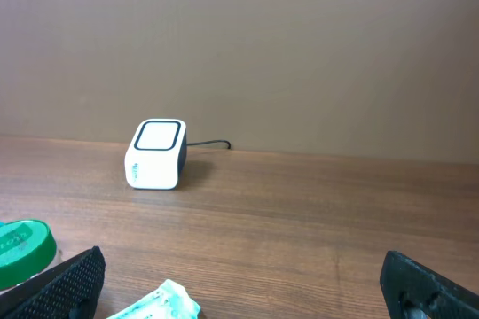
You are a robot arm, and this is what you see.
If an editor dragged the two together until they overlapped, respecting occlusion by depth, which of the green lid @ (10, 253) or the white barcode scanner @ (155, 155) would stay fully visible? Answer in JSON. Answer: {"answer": "the green lid"}
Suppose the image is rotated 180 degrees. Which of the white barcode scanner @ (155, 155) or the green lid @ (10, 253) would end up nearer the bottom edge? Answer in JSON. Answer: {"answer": "the white barcode scanner"}
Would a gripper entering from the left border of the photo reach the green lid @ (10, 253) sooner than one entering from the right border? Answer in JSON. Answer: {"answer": "yes"}
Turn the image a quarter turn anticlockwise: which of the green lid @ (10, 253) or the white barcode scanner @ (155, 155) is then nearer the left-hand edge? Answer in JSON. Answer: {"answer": "the white barcode scanner"}
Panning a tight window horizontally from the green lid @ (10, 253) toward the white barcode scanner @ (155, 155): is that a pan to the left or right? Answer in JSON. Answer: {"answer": "right"}
